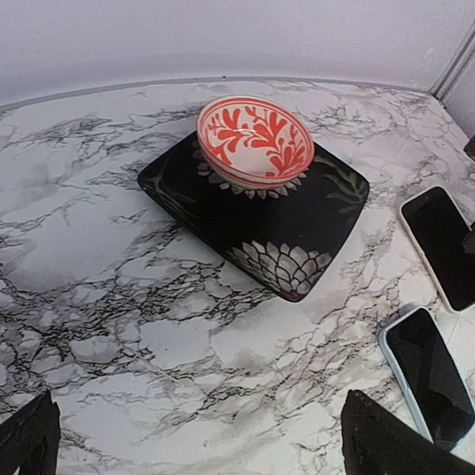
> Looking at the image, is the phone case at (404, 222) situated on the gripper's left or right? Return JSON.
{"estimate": "right"}
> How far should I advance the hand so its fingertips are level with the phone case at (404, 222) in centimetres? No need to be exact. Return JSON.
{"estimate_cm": 27}
